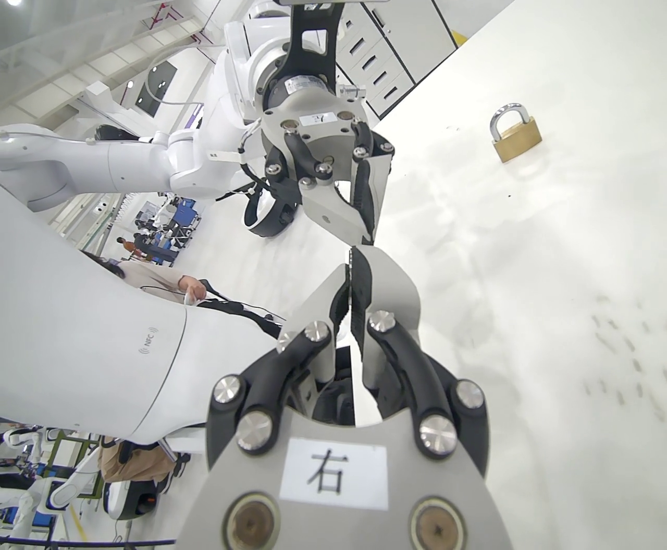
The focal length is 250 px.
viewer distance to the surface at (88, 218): 3760 millimeters
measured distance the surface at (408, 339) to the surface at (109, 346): 412 millimeters
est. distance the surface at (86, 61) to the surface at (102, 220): 2658 millimeters
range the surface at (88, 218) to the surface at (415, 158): 5367 millimeters
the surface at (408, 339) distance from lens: 79 millimeters
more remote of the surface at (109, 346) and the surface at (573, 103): The surface at (109, 346)
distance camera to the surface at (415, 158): 420 millimeters
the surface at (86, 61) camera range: 3604 millimeters
